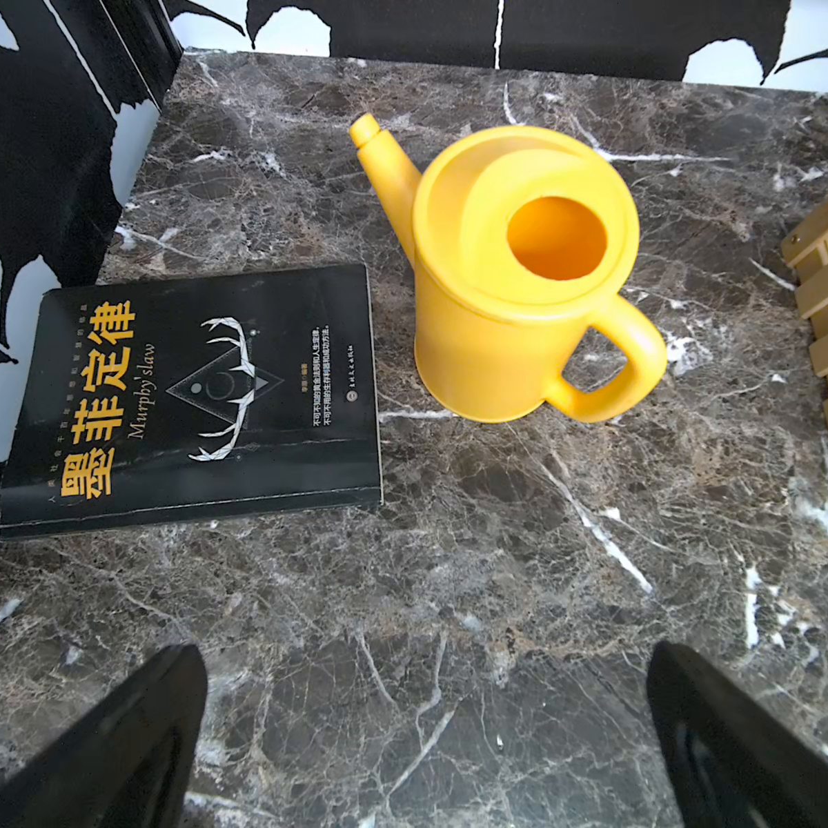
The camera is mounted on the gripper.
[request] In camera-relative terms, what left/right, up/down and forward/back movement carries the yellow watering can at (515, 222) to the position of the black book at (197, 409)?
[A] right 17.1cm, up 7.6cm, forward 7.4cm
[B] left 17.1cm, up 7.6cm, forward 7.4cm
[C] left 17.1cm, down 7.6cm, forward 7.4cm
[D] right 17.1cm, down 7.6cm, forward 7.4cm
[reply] C
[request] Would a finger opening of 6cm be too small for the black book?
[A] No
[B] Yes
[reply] B
